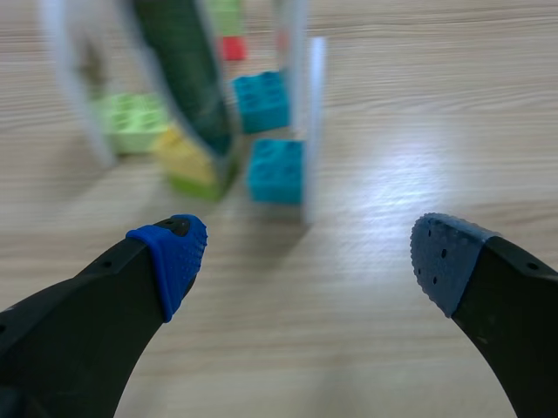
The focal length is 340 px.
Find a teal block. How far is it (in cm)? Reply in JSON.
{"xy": [276, 171], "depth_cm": 19.5}
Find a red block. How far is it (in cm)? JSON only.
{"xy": [232, 47], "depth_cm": 25.7}
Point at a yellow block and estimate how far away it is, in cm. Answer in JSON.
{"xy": [185, 161], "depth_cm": 18.7}
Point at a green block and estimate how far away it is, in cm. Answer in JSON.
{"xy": [131, 122], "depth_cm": 21.0}
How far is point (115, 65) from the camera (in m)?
0.27
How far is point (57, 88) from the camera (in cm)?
25.5
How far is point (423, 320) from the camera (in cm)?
17.4
